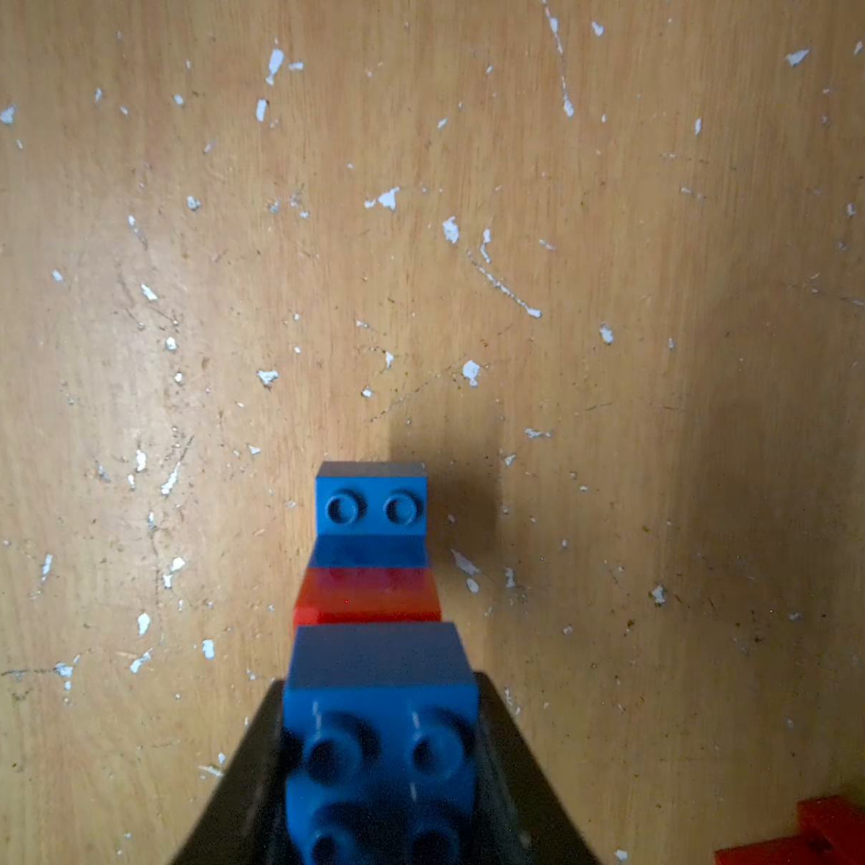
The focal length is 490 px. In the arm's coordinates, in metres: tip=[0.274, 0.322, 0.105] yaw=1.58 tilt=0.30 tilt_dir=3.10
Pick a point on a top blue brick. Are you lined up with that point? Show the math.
Top blue brick: at (372, 497)
Spot straight below the gripper: (367, 705)
Offset right in the image ≈ 0.001 m
Offset up in the image ≈ 0.027 m
Image right, in the arm's axes = (cos(yaw), sin(yaw)) = (cos(1.58), sin(1.58)) = (-0.009, 1.000)
Image up, in the arm's axes = (-sin(yaw), cos(yaw)) = (-1.000, -0.009)
Move = offset right · image right + offset up · image up = 0.001 · (-0.009, 1.000) + 0.027 · (-1.000, -0.009) = (-0.027, 0.001) m
Goal = tip + move = (0.274, 0.322) + (-0.027, 0.001) = (0.247, 0.323) m
Distance to move = √((-0.027)² + 0.001²) = 0.027 m
Lined up (within 0.02 m)? 0.027 ≥ 0.02, so no
